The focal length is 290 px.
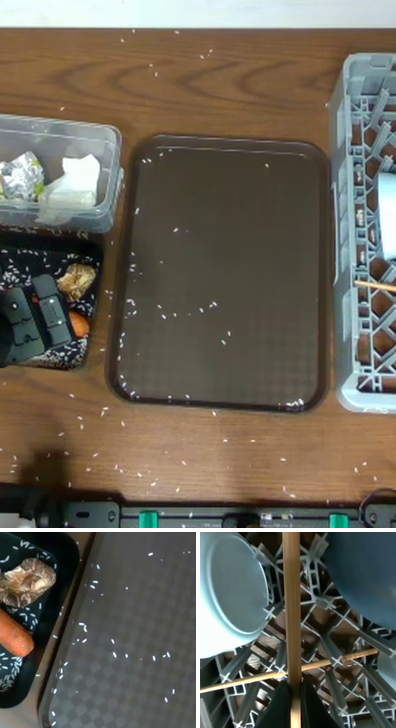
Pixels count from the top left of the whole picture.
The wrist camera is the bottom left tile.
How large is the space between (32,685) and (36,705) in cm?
2.3

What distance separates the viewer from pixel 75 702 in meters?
0.328

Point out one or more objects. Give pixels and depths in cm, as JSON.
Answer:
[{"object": "black tray", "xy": [19, 695], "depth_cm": 28.9}]

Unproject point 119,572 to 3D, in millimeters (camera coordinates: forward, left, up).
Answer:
(359, -23, 67)

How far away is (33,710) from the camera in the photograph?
31.1 cm

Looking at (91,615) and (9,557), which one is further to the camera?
(91,615)

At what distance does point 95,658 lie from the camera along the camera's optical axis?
0.341 meters

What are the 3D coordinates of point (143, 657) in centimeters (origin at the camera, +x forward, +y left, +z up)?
(36.6, -5.3, -3.4)

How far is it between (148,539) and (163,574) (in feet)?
0.154

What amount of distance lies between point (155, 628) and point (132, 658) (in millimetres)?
47

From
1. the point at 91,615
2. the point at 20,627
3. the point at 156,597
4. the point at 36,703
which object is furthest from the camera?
the point at 156,597

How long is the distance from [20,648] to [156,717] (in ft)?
0.645

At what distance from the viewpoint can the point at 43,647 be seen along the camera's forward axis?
0.986 ft

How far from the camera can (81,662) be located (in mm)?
334

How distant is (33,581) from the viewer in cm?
29.5

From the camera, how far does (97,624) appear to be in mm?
344

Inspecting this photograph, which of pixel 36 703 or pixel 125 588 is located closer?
pixel 36 703

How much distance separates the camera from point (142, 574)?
37.2 cm
